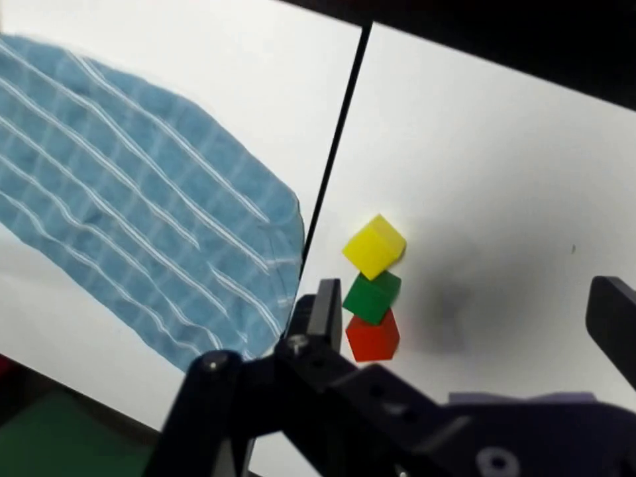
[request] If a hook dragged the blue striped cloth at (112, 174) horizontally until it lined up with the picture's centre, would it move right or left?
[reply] right
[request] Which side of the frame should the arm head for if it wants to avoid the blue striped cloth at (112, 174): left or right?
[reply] right
